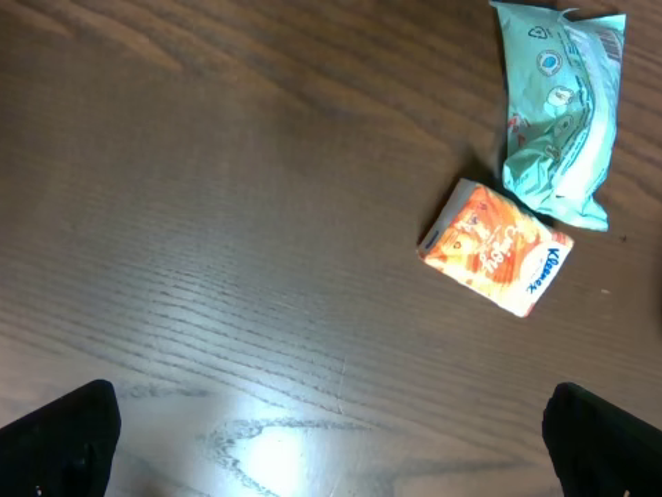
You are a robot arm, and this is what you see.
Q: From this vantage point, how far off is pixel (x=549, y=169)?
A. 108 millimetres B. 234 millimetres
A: B
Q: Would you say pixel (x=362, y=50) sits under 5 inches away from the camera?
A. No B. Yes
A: A
